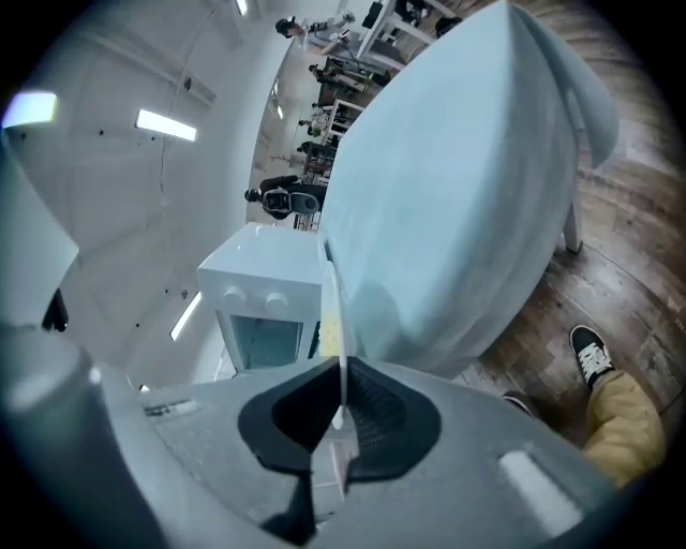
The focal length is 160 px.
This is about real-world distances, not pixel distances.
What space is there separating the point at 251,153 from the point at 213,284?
12.812 feet

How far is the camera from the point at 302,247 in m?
0.405

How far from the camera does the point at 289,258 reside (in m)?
0.334

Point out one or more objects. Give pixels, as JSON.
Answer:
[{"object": "plate", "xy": [334, 310]}]

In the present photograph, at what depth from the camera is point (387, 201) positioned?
0.573 feet

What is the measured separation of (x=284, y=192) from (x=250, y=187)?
6.297 feet

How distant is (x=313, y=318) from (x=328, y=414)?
0.815ft

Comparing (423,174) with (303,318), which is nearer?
(423,174)

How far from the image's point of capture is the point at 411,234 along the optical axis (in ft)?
0.444

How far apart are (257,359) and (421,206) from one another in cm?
64.2

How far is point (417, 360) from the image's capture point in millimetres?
142

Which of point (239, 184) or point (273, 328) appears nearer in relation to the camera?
point (273, 328)

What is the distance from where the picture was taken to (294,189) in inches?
79.08

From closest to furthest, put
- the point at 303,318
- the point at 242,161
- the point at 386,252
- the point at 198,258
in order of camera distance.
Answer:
the point at 386,252, the point at 303,318, the point at 242,161, the point at 198,258

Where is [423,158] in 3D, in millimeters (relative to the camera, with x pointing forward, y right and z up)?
(116, 69, 104)

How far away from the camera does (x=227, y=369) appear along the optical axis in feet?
8.818

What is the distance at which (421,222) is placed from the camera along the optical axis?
123 millimetres

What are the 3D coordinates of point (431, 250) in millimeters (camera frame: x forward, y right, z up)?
(112, 64, 19)
